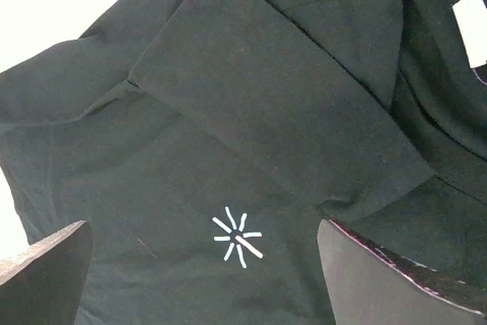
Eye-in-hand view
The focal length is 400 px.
Operator: are the fingers sitting to the right of the starburst at (235,237)? (Y/N)
Robot: N
Operator: With the starburst at (235,237) as the goal, is the required motion of the white neck tag at (478,26) to the left or to the right in the image?
Robot: left
Operator: Which vertical direction in the frame gets the white neck tag at (478,26) over to the starburst at (235,237)?
Robot: down
Operator: Depth check: is the starburst at (235,237) closer to or farther from the camera than the white neck tag at (478,26) is? Answer closer or farther.
Robot: farther
